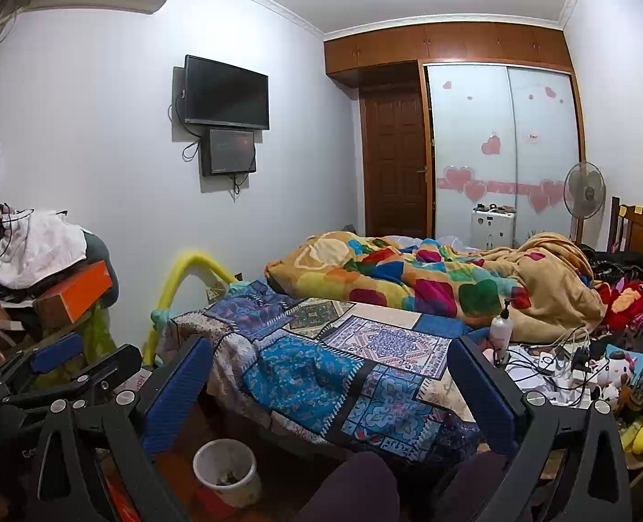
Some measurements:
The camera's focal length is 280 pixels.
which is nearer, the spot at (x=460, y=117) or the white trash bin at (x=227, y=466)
Should be the white trash bin at (x=227, y=466).
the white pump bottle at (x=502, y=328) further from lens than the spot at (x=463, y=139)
no
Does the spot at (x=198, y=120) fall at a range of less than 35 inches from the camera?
no
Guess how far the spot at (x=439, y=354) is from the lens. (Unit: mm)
I'd say 607 millimeters.
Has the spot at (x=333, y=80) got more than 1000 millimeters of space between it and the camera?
yes
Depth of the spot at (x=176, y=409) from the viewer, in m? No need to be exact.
It's roughly 0.10 meters from the lens.
